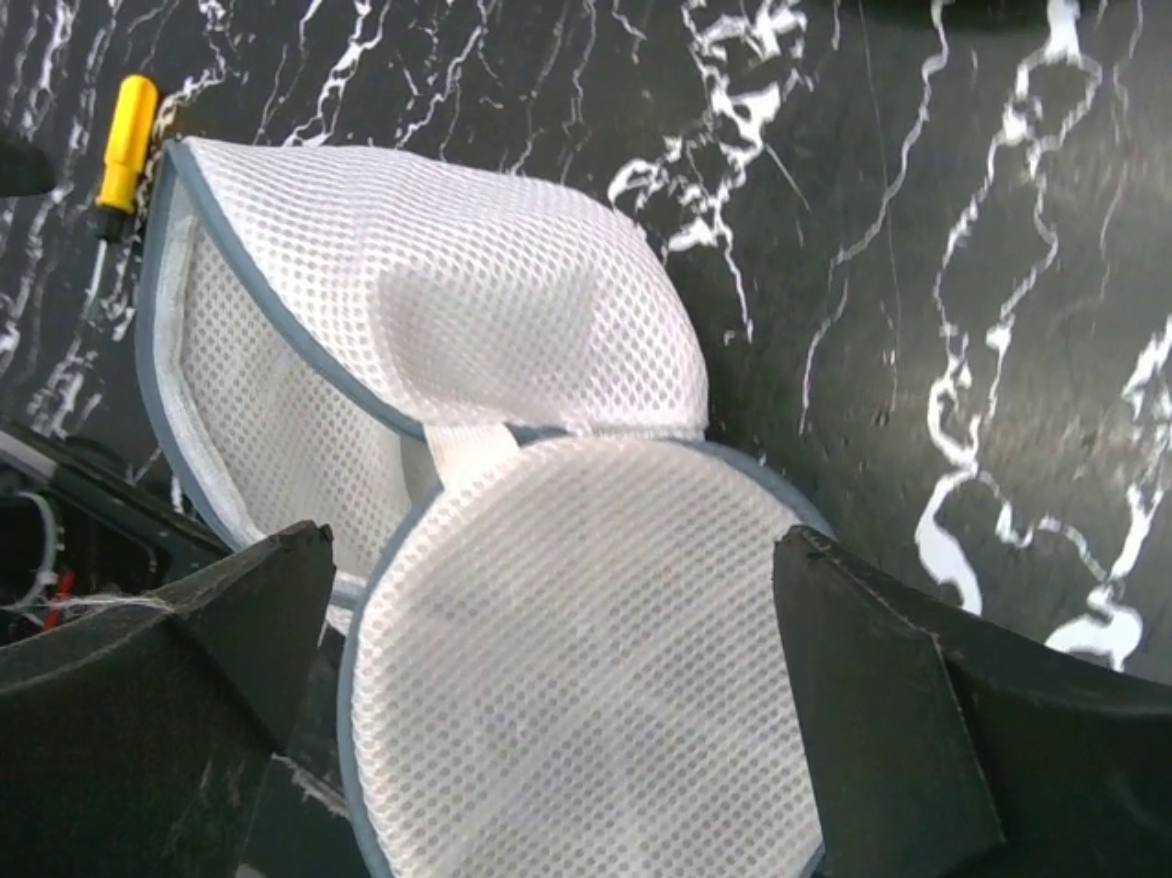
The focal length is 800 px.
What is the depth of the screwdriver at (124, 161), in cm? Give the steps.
Actual size ≈ 13.1 cm
Endpoints: (94, 296), (143, 77)
Apparent size = √((143 - 94)² + (296 - 77)²) = 224 px
Distance = focal length × actual size / apparent size = 800 × 13.1 / 224 = 46.8 cm
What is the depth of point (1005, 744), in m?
0.07
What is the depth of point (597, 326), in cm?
24.8
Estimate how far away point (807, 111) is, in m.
0.29
